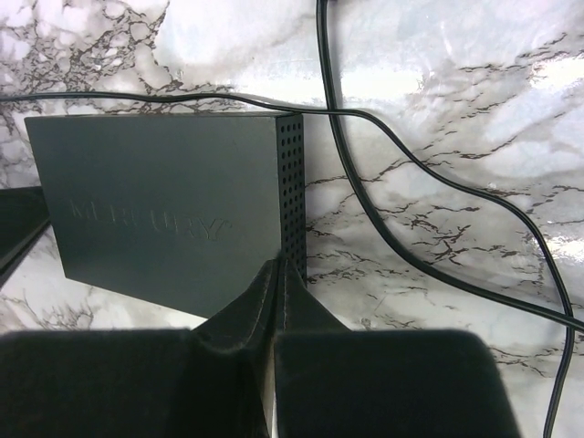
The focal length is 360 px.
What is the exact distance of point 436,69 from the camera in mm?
124

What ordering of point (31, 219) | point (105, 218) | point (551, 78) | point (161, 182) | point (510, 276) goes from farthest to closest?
point (31, 219), point (105, 218), point (161, 182), point (510, 276), point (551, 78)

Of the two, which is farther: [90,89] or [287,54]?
[90,89]

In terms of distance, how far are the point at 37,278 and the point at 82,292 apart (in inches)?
2.31

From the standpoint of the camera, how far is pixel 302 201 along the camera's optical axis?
6.20 inches

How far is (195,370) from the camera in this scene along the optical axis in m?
0.039

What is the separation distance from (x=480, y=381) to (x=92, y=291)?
29.1 cm

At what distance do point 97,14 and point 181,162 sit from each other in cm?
9.9

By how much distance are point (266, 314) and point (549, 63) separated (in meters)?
0.115

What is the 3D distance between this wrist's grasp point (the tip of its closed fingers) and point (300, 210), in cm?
2.7

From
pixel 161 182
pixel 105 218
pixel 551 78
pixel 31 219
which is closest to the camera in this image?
pixel 551 78

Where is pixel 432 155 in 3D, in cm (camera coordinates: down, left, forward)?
(-2.5, -5.2, 13.4)

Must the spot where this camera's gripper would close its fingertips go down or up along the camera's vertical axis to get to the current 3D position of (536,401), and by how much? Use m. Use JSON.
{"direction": "down", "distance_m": 0.055}

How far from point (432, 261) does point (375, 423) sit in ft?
0.420

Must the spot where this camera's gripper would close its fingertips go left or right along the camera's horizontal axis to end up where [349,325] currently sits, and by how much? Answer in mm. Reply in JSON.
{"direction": "right", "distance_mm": 33}

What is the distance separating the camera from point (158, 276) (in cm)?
18.7

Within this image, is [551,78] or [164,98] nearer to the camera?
[551,78]

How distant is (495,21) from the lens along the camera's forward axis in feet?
0.371

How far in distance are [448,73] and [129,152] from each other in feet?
0.456

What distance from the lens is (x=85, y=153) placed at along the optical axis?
179mm

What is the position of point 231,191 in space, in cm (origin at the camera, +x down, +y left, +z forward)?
(-1.2, 2.6, 14.9)

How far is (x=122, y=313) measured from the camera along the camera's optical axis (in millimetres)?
257

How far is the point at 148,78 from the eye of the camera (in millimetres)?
180

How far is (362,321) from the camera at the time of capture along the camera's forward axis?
0.171 metres

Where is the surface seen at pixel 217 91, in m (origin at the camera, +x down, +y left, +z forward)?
(-0.060, 0.036, 0.165)

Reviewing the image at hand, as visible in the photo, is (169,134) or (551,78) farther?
(169,134)

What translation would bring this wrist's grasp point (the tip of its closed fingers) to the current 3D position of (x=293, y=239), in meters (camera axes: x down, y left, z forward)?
(-0.012, -0.006, 0.006)
